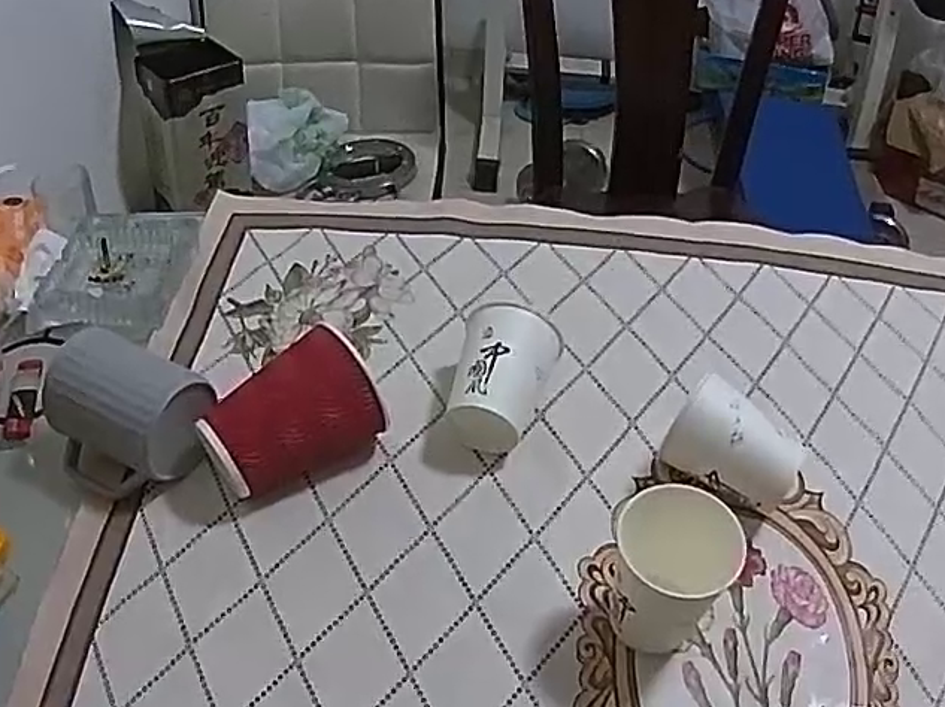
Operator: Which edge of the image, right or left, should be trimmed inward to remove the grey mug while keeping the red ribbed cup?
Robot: left
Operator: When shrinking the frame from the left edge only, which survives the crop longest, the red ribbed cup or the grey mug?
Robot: the red ribbed cup
